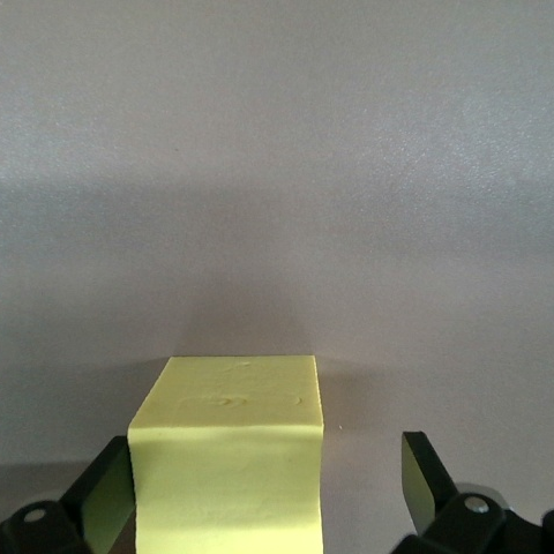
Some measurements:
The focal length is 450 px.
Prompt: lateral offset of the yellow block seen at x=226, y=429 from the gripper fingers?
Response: 12 millimetres to the left

